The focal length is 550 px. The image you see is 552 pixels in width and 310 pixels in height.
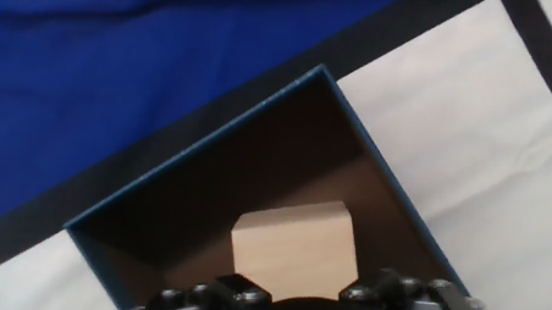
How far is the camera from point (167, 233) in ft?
1.111

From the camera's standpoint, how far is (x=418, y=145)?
1.084 ft

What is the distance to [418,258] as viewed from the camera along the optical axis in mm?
331

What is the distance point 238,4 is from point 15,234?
19.1 centimetres

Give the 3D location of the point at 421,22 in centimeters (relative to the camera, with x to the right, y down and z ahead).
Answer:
(8.8, -8.0, 32.6)

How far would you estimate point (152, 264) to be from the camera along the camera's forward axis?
337 mm

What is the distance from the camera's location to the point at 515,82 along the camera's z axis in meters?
0.325

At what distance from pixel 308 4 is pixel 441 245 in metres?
0.167

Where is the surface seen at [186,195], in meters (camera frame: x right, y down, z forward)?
(-0.053, 0.024, 0.336)

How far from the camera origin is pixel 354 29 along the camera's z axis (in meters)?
0.328

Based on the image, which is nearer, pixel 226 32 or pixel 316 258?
pixel 316 258

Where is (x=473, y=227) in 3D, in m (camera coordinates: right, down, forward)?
(0.120, 0.044, 0.331)

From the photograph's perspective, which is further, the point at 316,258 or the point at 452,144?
the point at 452,144

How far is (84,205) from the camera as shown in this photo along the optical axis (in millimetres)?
342

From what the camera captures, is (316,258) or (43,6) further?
(43,6)

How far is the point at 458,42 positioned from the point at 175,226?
20.4cm

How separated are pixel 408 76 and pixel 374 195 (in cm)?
7.6

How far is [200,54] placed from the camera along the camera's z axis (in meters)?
0.334

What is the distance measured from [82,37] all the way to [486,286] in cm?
28.6

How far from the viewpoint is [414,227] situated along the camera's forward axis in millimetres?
326

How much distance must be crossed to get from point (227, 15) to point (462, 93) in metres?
0.150
